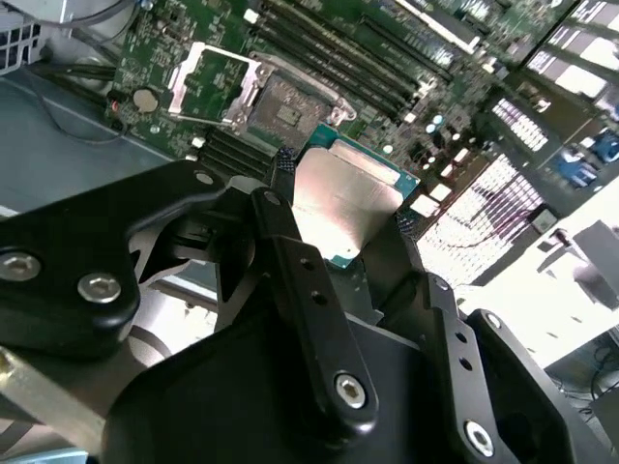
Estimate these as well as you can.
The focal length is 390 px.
In camera coordinates, point (132, 194) has a depth of 9 cm.
In camera coordinates, the cpu at (341, 198) has a depth of 15 cm.
In camera coordinates, point (226, 106) has a depth of 34 cm.
In camera coordinates, point (275, 22) has a depth of 29 cm.
In camera coordinates, point (127, 120) has a depth of 35 cm.
In camera coordinates, point (555, 316) has a depth of 52 cm.
